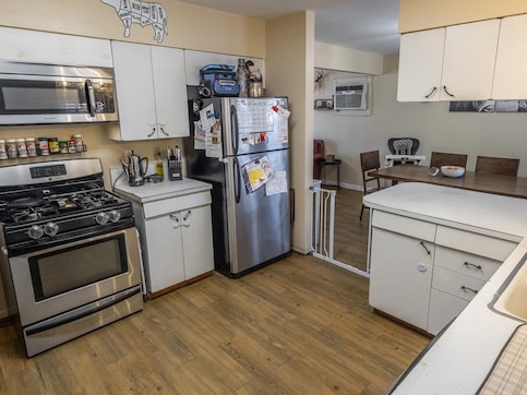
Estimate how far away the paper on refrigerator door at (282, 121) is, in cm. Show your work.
Opposite edges: (280, 105), (285, 142)
Physical size ≈ 34.8 cm
Apparent size = √((285 − 280)² + (142 − 105)²) = 37 px
Focal length ≈ 330 px
Distance from the camera = focal length × physical size / apparent size = 330 × 34.8 / 37 = 310.4 cm
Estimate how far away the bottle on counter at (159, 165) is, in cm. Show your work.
Opposite edges: (159, 151), (159, 175)
Physical size ≈ 21.8 cm
Apparent size = 175 − 151 = 24 px
Distance from the camera = focal length × physical size / apparent size = 330 × 21.8 / 24 = 299.8 cm
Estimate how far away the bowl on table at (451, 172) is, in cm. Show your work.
Opposite edges: (439, 170), (465, 172)
Physical size ≈ 25.7 cm
Apparent size = √((465 − 439)² + (172 − 170)²) = 26 px
Distance from the camera = focal length × physical size / apparent size = 330 × 25.7 / 26 = 326.2 cm
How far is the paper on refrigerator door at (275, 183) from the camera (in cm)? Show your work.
Opposite edges: (276, 171), (276, 194)
Physical size ≈ 21.9 cm
Apparent size = 194 − 171 = 23 px
Distance from the camera = focal length × physical size / apparent size = 330 × 21.9 / 23 = 314.2 cm
